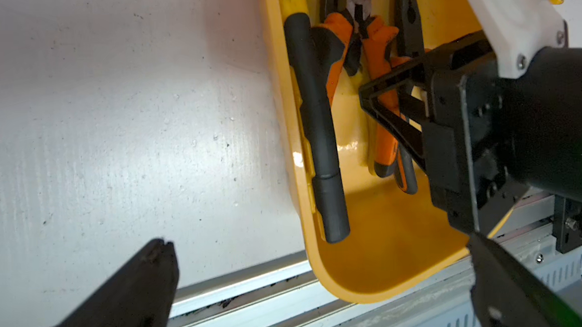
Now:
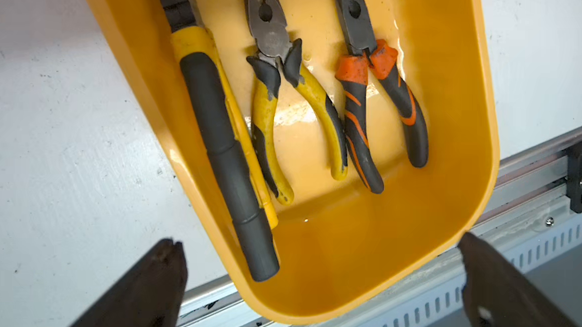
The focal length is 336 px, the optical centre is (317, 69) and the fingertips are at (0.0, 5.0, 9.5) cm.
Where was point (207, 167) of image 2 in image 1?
[298, 116]
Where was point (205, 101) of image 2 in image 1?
[301, 57]
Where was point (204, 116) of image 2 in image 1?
[300, 70]
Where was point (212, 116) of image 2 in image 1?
[306, 71]
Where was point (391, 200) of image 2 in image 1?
[415, 205]
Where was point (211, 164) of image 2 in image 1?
[302, 116]
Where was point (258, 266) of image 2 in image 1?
[331, 226]
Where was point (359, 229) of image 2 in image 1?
[388, 227]
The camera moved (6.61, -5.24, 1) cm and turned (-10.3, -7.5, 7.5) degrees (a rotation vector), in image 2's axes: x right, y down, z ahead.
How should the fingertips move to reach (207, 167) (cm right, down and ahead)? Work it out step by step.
Match in image 1: (298, 116)
Lens distortion: small
Corrected for the turn = (298, 116) rotated by (10.3, 7.5, -7.5) degrees = (344, 55)
Shift in x = 344 − 207 = 137 px
Pixels from centre = 344 − 317 = 27 px
Depth = (focal length × move right − pixels from centre × move ahead) / shift = (336 × 6.61 − 27 × 1) / 137 = (2220.96 − 27) / 137 = 2193.96 / 137 = 16.0 cm
Right of the camera ≈ -5.3 cm
Down from the camera ≈ 4.4 cm
From the fingertips = (right, down, depth) − fingertips = (-5.3, 4.4, 16.0) − (0.0, 5.0, 9.5) = (-5.3, -0.6, 6.5) cm
Between the fingers? no
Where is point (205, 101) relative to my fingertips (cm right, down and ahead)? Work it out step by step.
Match in image 1: (301, 57)
Lens distortion: small
Corrected for the turn = (301, 57) rotated by (10.3, 7.5, -7.5) degrees = (340, -5)
Shift in x = 340 − 205 = 135 px
Pixels from centre = 340 − 317 = 23 px
Depth = (focal length × move right − pixels from centre × move ahead) / shift = (336 × 6.61 − 23 × 1) / 135 = (2220.96 − 23) / 135 = 2197.96 / 135 = 16.3 cm
Right of the camera ≈ -5.4 cm
Down from the camera ≈ 1.4 cm
From the fingertips = (right, down, depth) − fingertips = (-5.4, 1.4, 16.3) − (0.0, 5.0, 9.5) = (-5.4, -3.6, 6.8) cm
Between the fingers? no
